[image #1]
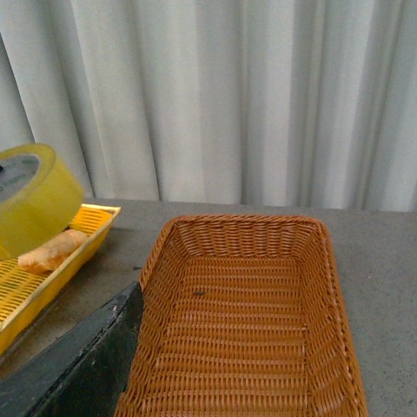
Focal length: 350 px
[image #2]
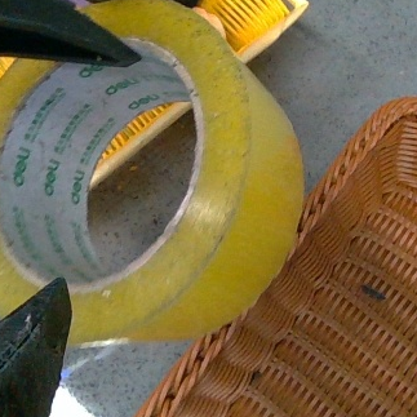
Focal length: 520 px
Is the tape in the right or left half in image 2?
left

